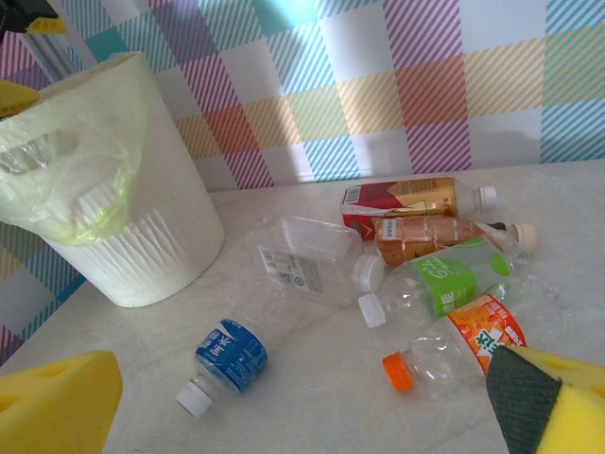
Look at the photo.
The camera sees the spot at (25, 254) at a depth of 25.8 inches.
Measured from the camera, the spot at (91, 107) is 15.4 inches away.
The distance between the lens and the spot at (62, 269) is 28.0 inches.
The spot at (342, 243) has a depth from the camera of 15.5 inches.
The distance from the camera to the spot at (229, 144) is 27.6 inches.
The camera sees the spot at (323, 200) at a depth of 24.4 inches.
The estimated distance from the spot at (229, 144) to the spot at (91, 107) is 12.7 inches.
